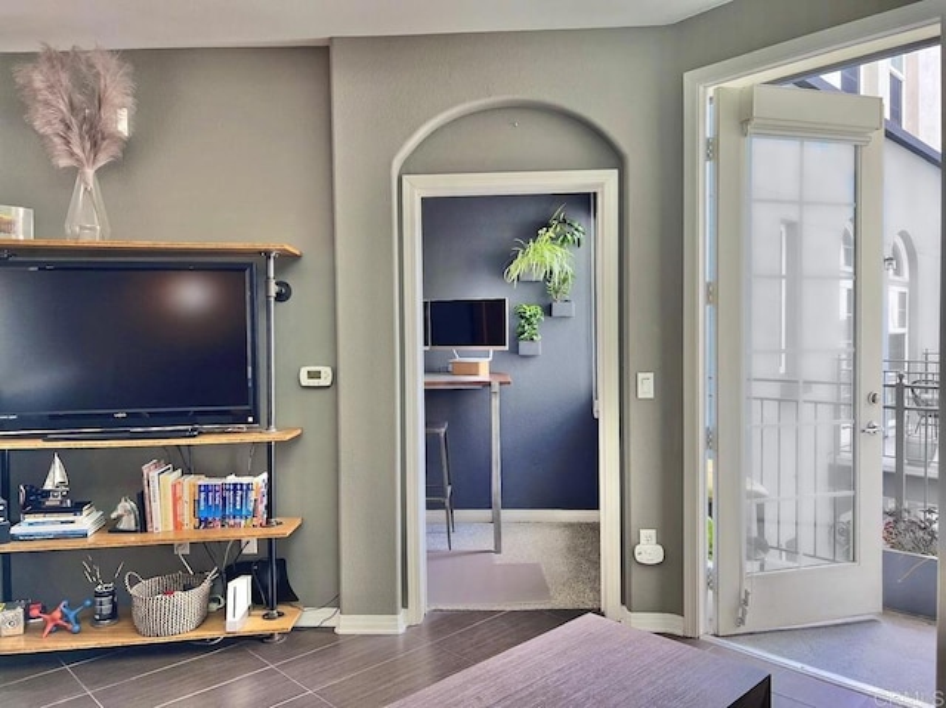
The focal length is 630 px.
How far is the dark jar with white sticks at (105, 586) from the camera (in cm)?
272.7
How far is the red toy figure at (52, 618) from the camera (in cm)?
265.0
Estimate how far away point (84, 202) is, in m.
2.711
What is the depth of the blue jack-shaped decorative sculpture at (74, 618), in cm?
266.8
